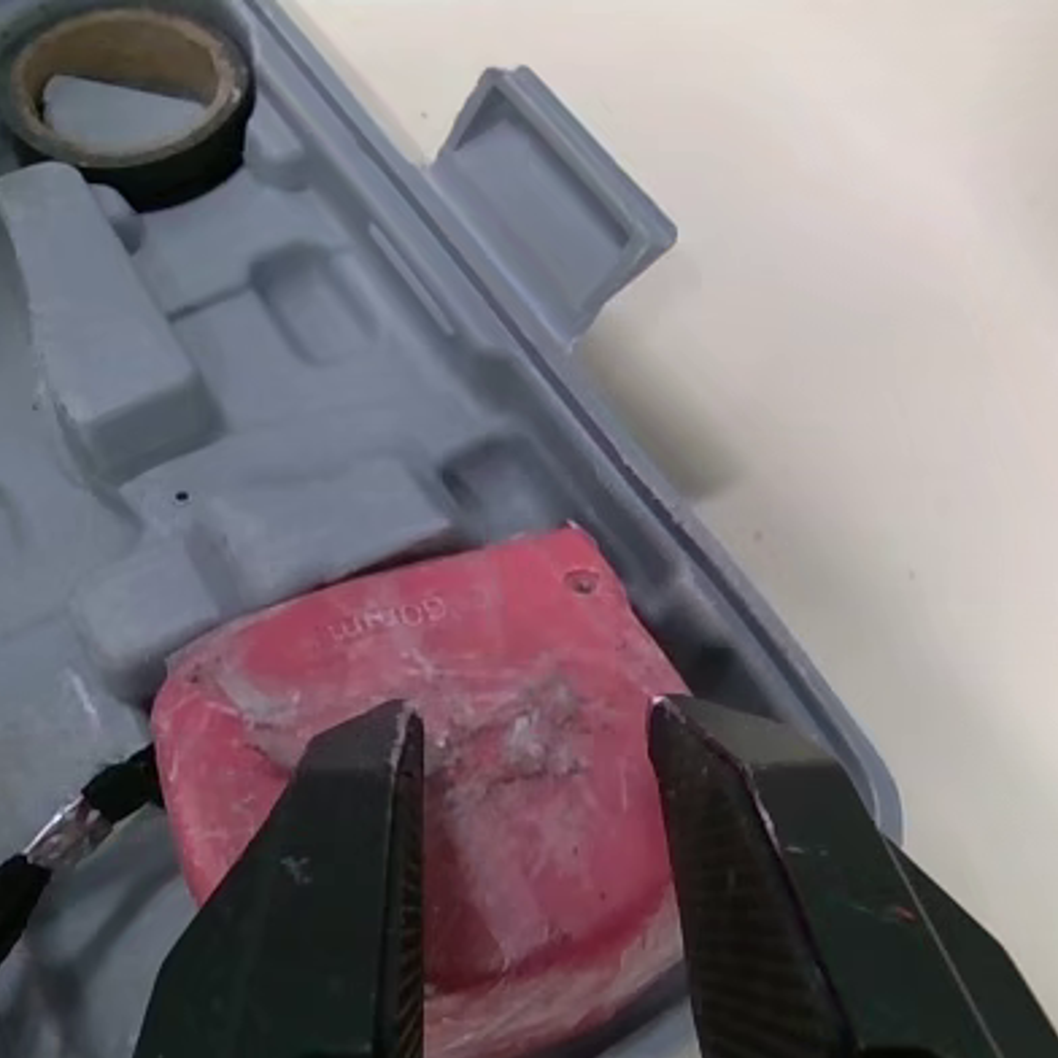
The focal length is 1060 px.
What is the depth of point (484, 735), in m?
0.115
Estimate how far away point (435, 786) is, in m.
0.112
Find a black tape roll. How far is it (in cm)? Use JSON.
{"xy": [138, 47], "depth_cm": 18.5}
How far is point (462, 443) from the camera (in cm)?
14.4
